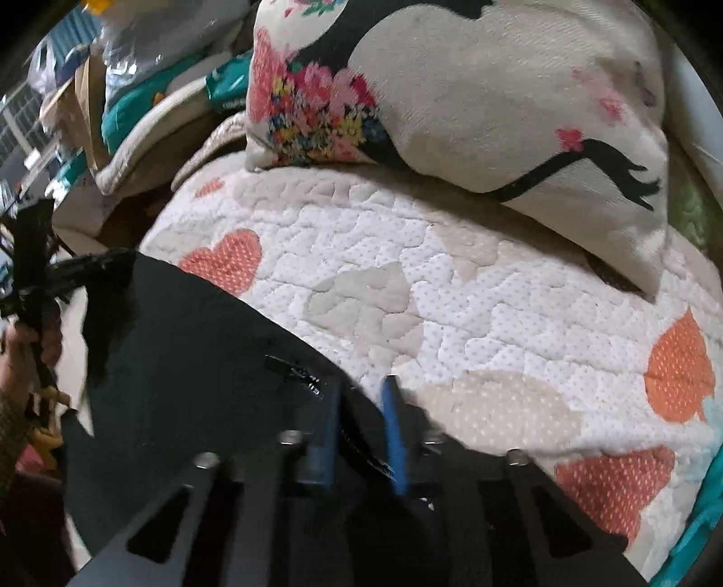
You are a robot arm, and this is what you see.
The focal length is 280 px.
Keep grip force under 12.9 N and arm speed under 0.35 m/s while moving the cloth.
Are the camera and the spot at (469, 184) less than 6 centimetres apart? Write 1 for yes and 0 for no.
Answer:
0
What is the true 3D distance from the zipper located at (298, 374) to the pants located at (181, 361)?
Answer:
8.5 centimetres
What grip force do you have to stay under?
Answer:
12.9 N
What's the camera's distance to the pants located at (181, 361)?
Answer:
15.0 centimetres
Depth to the spot at (424, 148), please.
Answer:
13.7 centimetres
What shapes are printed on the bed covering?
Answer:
Hearts, some red and some beige
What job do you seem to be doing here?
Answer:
Handling or folding a garment
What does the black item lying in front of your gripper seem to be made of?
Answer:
It seems to be made of fabric.
